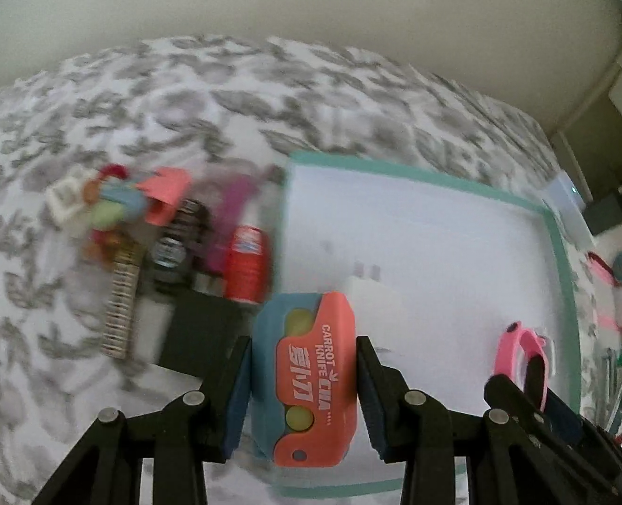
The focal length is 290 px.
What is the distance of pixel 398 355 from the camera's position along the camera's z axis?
0.624ft

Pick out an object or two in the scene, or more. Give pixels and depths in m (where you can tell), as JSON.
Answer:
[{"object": "carrot knife toy", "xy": [308, 378], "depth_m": 0.092}, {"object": "teal-rimmed tray", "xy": [558, 249]}]

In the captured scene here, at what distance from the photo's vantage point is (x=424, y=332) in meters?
0.199

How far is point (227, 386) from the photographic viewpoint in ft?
0.262

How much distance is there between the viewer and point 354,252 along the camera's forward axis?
216 mm

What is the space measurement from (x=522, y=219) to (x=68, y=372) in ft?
1.497

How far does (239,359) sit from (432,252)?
0.187m

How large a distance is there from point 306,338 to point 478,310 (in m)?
0.185

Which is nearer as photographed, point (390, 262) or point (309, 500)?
point (309, 500)

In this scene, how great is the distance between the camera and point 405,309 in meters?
0.204

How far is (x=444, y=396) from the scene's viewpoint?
7.15 inches

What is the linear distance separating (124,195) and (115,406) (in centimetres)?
14.7

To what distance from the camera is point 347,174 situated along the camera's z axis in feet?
0.750

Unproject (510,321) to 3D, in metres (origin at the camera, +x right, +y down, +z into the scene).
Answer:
(0.183, 0.059, 0.213)

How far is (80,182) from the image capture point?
0.188 meters

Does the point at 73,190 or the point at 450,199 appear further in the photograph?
the point at 450,199

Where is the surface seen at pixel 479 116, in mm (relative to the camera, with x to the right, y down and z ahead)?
(241, -198, 332)

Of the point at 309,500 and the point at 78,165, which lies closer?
the point at 309,500
